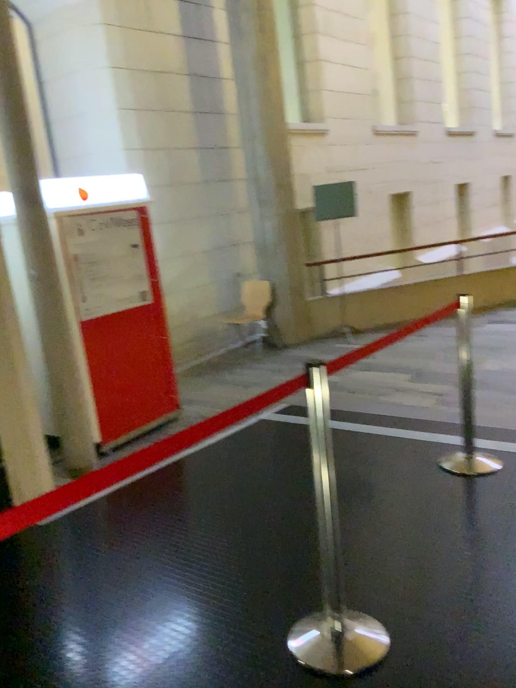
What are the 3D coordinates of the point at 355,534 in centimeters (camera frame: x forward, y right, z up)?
(301, 46, -90)

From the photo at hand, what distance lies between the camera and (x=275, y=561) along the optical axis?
2.84 meters

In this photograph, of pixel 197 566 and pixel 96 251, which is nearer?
pixel 197 566

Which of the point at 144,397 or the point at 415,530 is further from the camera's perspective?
the point at 144,397

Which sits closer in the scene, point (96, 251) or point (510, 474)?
point (510, 474)

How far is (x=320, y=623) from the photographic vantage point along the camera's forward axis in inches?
90.6

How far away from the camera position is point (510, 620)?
2.29m

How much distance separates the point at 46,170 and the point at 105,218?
2.21 ft

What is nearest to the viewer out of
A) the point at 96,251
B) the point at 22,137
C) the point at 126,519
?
the point at 126,519

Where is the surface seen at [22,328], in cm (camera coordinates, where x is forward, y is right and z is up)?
(368, -137, 9)

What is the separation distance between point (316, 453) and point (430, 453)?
2074mm

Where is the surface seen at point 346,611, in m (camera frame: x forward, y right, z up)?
(2.38, 0.33, -1.00)

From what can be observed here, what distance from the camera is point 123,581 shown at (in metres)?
2.76

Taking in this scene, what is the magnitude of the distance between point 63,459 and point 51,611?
6.54 ft

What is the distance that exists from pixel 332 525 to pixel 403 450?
1.71 meters

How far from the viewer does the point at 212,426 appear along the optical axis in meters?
1.70

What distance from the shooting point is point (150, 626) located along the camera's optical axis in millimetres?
2426

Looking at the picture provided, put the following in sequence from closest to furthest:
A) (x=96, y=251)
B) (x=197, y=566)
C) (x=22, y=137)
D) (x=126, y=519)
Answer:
1. (x=197, y=566)
2. (x=126, y=519)
3. (x=22, y=137)
4. (x=96, y=251)

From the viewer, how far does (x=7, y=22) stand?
158 inches

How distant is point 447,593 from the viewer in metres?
2.46

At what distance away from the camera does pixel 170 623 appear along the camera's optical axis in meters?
2.43

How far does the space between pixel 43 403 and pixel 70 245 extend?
112cm

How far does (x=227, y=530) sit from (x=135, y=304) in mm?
2288
